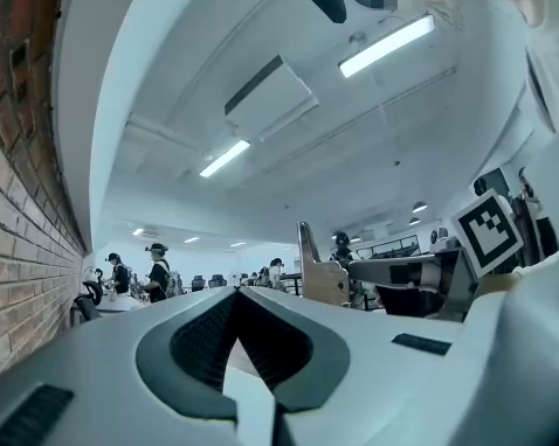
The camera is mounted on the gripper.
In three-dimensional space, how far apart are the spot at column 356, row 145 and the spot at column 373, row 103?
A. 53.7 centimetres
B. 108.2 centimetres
B. 108.2 centimetres
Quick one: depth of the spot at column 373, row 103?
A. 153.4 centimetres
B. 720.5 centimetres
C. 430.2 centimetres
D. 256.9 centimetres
D. 256.9 centimetres
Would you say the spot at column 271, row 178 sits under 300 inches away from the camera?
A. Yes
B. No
A. Yes
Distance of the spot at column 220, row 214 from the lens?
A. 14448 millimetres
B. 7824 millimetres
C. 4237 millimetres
C. 4237 millimetres
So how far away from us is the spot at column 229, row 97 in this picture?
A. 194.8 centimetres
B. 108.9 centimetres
A. 194.8 centimetres
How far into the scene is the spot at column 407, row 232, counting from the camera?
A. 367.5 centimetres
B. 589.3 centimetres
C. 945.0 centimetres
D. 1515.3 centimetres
B. 589.3 centimetres
